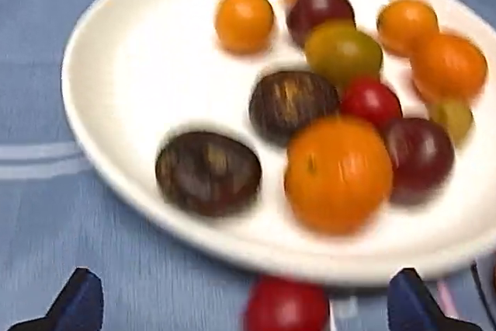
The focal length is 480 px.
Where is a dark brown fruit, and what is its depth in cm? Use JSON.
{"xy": [205, 172], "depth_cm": 18.3}
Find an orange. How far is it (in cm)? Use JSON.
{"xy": [338, 168], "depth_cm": 17.1}
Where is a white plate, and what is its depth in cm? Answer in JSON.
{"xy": [144, 70], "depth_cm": 25.3}
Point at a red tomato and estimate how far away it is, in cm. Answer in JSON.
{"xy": [287, 315], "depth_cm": 15.2}
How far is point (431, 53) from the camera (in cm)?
23.7
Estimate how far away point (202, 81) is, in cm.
25.5
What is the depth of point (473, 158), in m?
0.229
